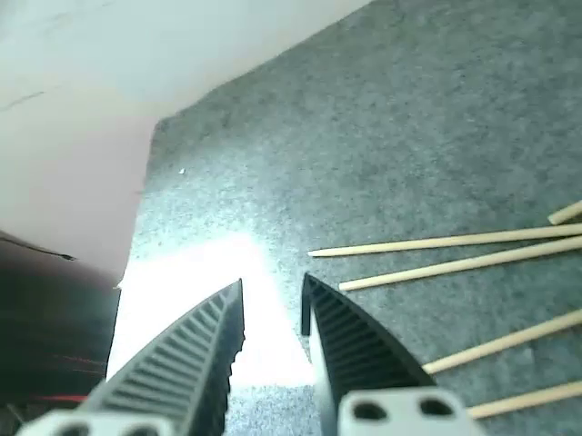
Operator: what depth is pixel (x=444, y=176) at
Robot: It's about 31cm away.
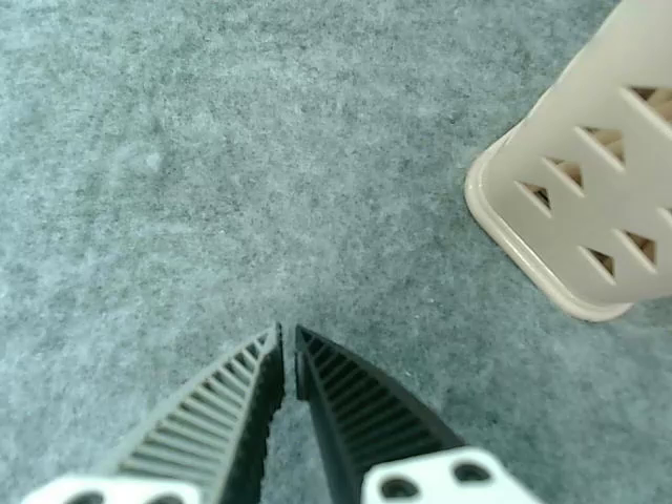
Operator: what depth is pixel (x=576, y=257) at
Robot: It's about 17cm away.
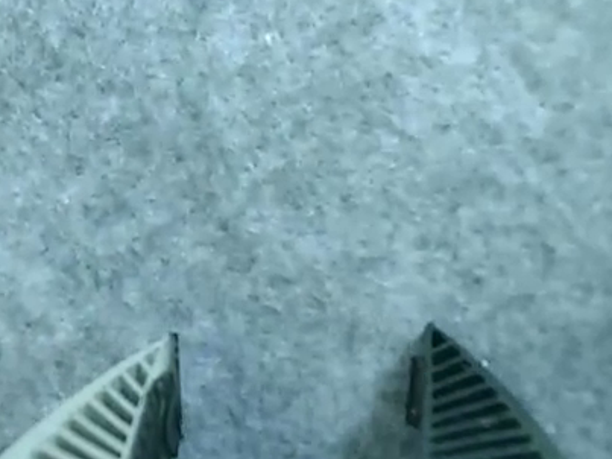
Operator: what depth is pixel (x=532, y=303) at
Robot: It's about 14cm away.
